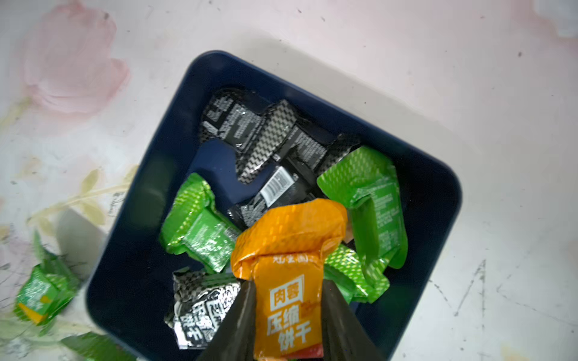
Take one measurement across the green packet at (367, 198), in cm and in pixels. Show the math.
Real span ≈ 8.1 cm
Opposite edges: (346, 156), (402, 266)
Apparent span = √((402 − 346)² + (266 − 156)²) = 123 px
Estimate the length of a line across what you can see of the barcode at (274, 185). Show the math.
Real span ≈ 2.6 cm
Opposite edges: (263, 197), (288, 172)
Apparent span = √((288 − 263)² + (197 − 172)²) = 35 px
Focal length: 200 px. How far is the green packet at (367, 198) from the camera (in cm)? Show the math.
Depth = focal length × real span ÷ apparent span = 200 × 8.1 ÷ 123 = 13.2 cm
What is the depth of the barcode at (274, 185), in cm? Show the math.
Depth = focal length × real span ÷ apparent span = 200 × 2.6 ÷ 35 = 14.9 cm
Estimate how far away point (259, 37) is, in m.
0.19
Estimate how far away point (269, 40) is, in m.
0.19
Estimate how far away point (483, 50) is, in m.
0.17
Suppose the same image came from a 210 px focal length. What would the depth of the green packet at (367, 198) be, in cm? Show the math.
Depth = focal length × real span ÷ apparent span = 210 × 8.1 ÷ 123 = 13.8 cm
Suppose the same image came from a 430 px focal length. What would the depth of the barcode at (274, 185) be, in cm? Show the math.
Depth = focal length × real span ÷ apparent span = 430 × 2.6 ÷ 35 = 31.9 cm
